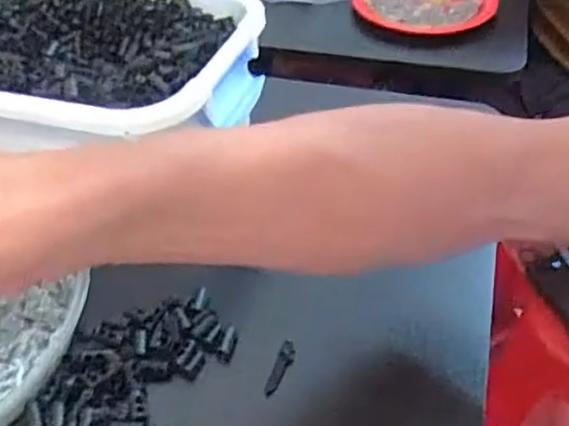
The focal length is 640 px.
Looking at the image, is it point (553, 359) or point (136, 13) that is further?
point (553, 359)

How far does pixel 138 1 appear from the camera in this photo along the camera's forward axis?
21.26 inches

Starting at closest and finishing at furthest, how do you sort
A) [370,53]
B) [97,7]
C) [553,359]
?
[97,7] < [370,53] < [553,359]

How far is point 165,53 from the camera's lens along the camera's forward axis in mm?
475

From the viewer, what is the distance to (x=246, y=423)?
1.686 ft

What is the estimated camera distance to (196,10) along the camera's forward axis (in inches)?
20.64

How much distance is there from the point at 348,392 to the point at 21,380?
0.790ft

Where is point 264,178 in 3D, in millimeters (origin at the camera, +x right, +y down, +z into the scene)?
(-8, -15, 272)

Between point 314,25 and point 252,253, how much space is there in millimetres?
509

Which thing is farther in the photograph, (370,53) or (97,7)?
(370,53)

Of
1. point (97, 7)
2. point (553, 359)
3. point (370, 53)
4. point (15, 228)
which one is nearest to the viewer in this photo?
point (15, 228)

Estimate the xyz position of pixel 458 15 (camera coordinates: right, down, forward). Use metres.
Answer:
(0.202, -0.231, 0.719)

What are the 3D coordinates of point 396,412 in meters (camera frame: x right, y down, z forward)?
(0.091, 0.161, 0.521)

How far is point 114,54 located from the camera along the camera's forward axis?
52.4 centimetres

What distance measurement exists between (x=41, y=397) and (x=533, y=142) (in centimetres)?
31.5

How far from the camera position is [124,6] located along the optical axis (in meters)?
0.538

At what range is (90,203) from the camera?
0.728 ft

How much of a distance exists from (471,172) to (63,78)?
274 mm

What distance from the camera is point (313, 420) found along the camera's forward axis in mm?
520

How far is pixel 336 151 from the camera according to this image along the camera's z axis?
0.285 m

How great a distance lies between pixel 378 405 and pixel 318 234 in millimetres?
275

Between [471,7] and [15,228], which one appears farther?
[471,7]

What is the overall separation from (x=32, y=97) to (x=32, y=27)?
0.401 feet
